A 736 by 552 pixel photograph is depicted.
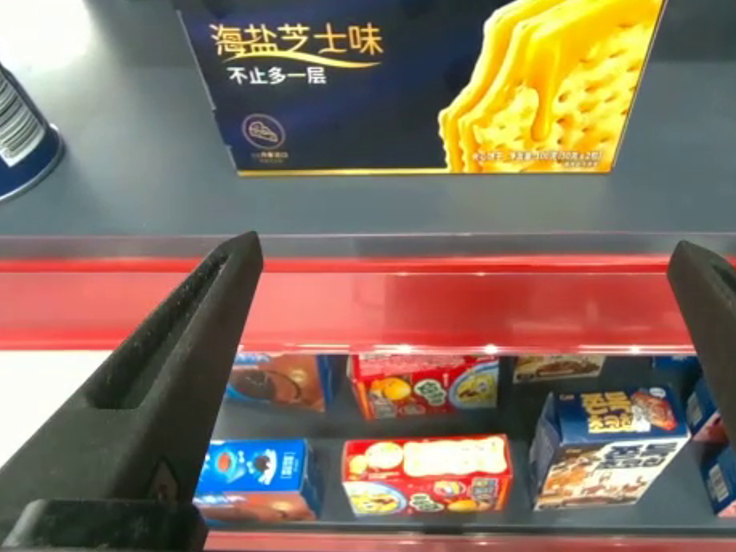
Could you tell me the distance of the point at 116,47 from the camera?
0.306 meters

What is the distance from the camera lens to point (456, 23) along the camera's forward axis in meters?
0.170

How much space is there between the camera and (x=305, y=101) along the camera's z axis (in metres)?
0.199

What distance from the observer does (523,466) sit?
51.1 cm

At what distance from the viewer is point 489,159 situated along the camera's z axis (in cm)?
20.9

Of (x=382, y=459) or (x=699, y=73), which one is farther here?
(x=382, y=459)

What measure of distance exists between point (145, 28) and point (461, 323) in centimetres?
25.7

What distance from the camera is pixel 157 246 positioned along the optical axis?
21.4 cm

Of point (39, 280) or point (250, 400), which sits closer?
point (39, 280)

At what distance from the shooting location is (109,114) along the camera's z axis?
266 millimetres

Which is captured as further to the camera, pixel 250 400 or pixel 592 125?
pixel 250 400

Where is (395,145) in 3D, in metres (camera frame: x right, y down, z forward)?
(0.011, -0.052, 0.209)

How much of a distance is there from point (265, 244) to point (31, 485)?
143 millimetres

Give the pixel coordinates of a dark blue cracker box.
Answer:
(432,79)

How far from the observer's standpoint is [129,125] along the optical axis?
258mm

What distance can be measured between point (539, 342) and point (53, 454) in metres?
0.171

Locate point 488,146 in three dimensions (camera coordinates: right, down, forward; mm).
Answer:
(48, -51, 204)

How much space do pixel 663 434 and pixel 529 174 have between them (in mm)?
282
